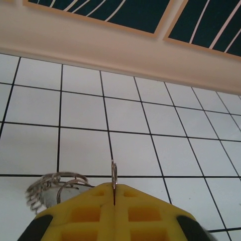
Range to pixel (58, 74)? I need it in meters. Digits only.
0.471
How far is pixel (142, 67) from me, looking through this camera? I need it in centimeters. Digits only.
60.3
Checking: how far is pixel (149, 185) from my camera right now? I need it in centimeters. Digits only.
36.7
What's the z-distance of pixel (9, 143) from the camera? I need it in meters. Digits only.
0.325
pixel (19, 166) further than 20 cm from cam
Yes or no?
Yes
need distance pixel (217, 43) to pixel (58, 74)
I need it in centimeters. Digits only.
45.4
